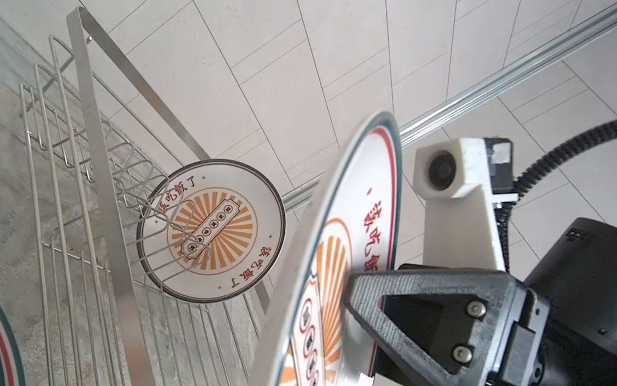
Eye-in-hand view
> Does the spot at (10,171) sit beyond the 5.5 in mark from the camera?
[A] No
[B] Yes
[B] Yes
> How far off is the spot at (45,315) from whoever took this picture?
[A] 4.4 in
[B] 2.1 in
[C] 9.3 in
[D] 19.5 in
[C] 9.3 in
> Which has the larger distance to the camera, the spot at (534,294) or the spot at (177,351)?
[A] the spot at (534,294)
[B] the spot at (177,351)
[B] the spot at (177,351)
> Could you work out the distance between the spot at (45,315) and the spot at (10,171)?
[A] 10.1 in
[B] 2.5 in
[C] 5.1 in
[C] 5.1 in
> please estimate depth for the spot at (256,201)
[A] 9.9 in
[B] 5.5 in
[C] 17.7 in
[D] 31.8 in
[C] 17.7 in
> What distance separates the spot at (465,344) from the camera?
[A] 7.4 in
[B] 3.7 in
[A] 7.4 in
